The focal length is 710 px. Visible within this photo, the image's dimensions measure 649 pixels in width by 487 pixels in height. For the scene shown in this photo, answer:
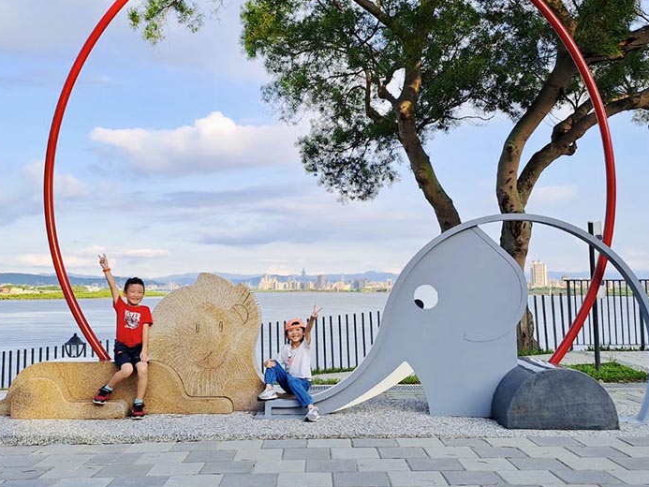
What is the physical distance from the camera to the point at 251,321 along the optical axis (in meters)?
6.76

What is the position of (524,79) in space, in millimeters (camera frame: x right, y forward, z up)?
(3414, 12078, 2801)

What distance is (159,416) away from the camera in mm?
6449

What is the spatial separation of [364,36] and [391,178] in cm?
307

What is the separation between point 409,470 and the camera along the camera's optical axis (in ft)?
15.2

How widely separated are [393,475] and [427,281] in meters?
2.25

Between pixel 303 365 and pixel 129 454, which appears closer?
pixel 129 454

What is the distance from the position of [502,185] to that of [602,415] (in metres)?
5.96

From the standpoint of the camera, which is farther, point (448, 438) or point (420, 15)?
point (420, 15)

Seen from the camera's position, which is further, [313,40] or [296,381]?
[313,40]

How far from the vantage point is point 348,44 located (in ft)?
37.0

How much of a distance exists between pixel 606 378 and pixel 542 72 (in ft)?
17.1

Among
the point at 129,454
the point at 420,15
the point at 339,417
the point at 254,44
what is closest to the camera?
the point at 129,454

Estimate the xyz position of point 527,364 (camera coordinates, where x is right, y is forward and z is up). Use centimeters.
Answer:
(186, 652, -111)

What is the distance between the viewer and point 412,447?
17.6ft

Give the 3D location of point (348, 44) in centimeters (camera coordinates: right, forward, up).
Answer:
(39, 1128, 318)

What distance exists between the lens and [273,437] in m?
5.74

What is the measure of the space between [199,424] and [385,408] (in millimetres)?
1844

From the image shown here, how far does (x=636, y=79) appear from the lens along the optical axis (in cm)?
1180

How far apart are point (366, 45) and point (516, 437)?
24.5ft

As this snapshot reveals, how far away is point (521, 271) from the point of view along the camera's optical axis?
6.39 meters

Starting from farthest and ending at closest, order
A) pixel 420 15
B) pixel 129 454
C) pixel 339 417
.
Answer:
1. pixel 420 15
2. pixel 339 417
3. pixel 129 454

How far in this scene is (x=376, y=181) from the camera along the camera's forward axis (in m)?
13.6
